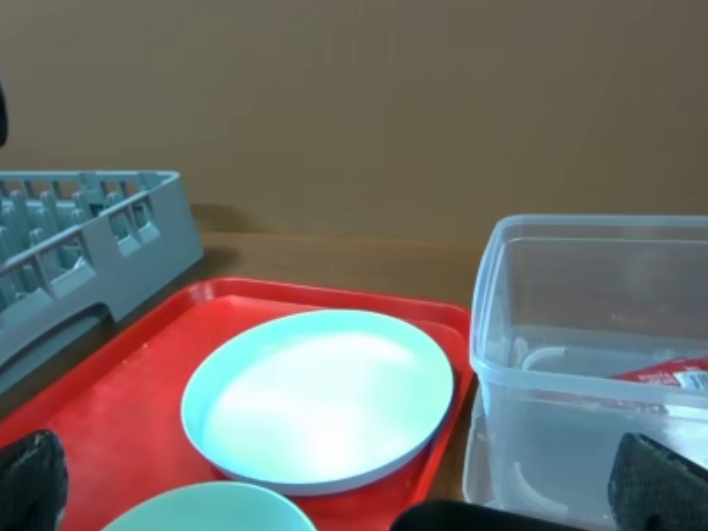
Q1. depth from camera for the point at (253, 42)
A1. 59.8 centimeters.

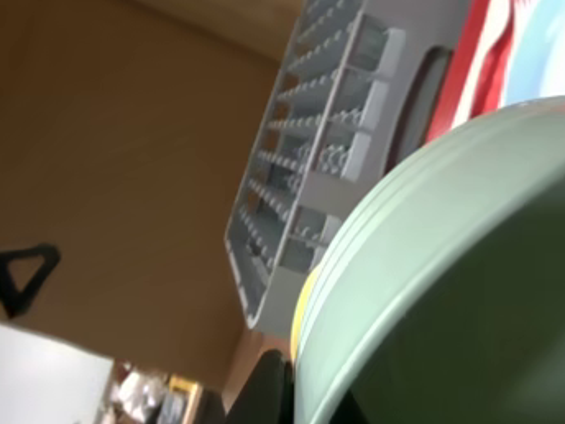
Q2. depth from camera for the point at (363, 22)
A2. 48.3 centimeters.

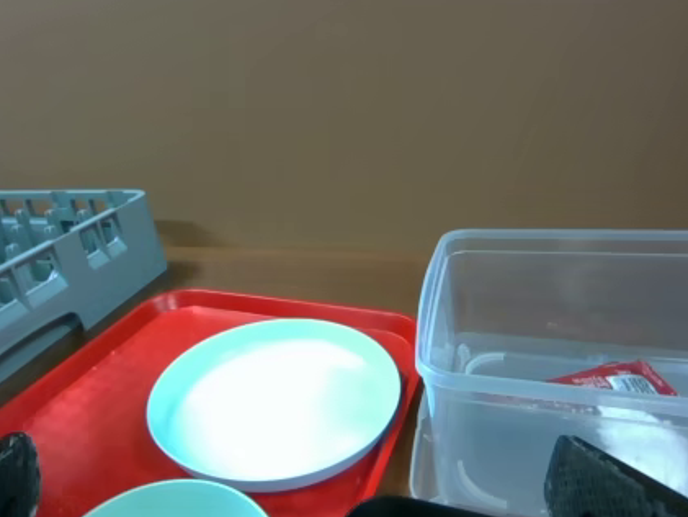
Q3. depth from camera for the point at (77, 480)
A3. 33.4 centimeters.

